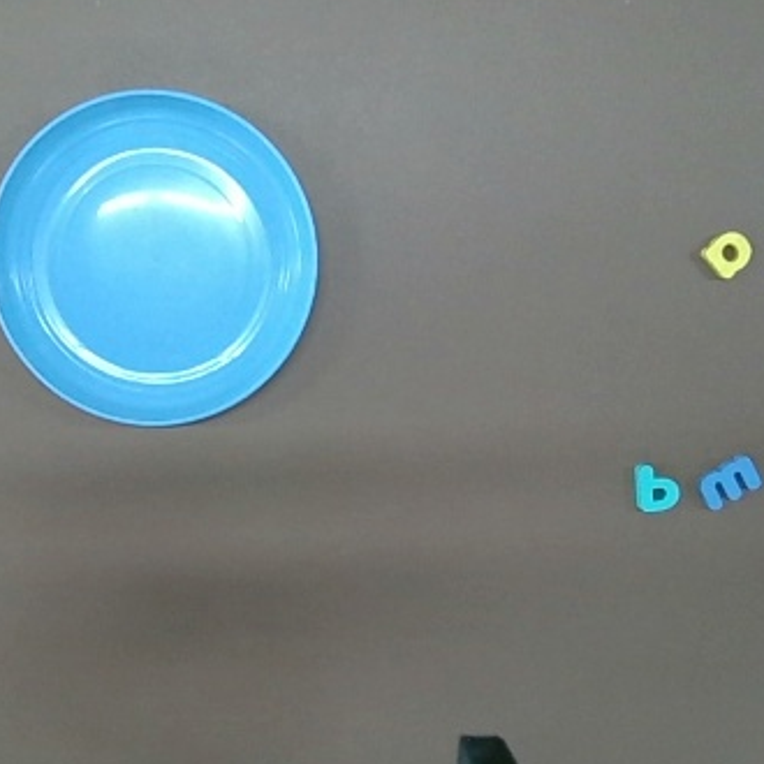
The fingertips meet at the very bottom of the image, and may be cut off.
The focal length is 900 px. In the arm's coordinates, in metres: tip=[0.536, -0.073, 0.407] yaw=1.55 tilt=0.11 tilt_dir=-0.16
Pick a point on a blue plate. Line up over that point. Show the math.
Blue plate: at (156, 258)
Where the gripper would land: (245, 393)
Error right in the picture ≈ -0.054 m
Error up in the picture ≈ 0.082 m
Picture right, in the arm's axes = (cos(yaw), sin(yaw)) = (cos(1.55), sin(1.55)) = (0.021, 1.000)
Picture up, in the arm's axes = (-sin(yaw), cos(yaw)) = (-1.000, 0.021)
Move = error right * picture right + error up * picture up = -0.054 * (0.021, 1.000) + 0.082 * (-1.000, 0.021) = (-0.083, -0.052) m
Goal = tip + move = (0.536, -0.073) + (-0.083, -0.052) = (0.453, -0.125) m
Length of the move = sqrt((-0.083)^2 + (-0.052)^2) = 0.098 m
Lined up already (within 0.02 m)? 0.098 >= 0.02, so no
